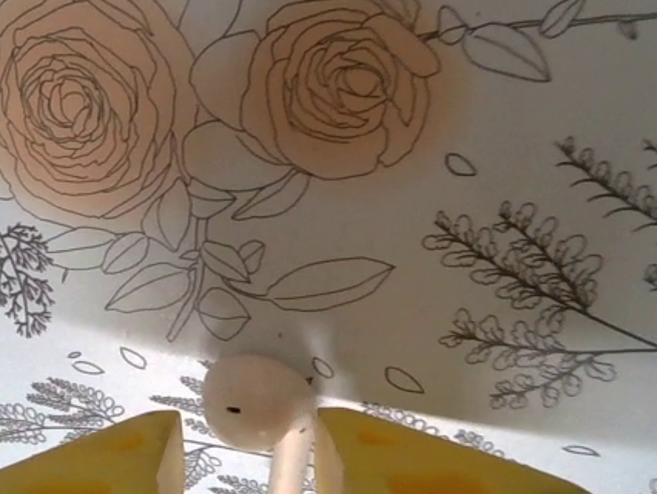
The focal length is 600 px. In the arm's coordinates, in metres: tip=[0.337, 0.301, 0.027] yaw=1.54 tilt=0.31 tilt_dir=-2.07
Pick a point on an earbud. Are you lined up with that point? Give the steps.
Earbud: at (262, 411)
Spot straight below the gripper: (258, 413)
Gap right in the image ≈ 0.001 m
Gap up in the image ≈ 0.001 m
Image right, in the arm's axes = (cos(yaw), sin(yaw)) = (cos(1.54), sin(1.54)) = (0.031, 1.000)
Image up, in the arm's axes = (-sin(yaw), cos(yaw)) = (-1.000, 0.031)
Move = gap right × image right + gap up × image up = 0.001 × (0.031, 1.000) + 0.001 × (-1.000, 0.031) = (-0.001, 0.001) m
Target = tip + move = (0.337, 0.301) + (-0.001, 0.001) = (0.336, 0.302) m
Distance to move = √((-0.001)² + 0.001²) = 0.001 m
Lined up (within 0.02 m)? 0.001 < 0.02, so yes
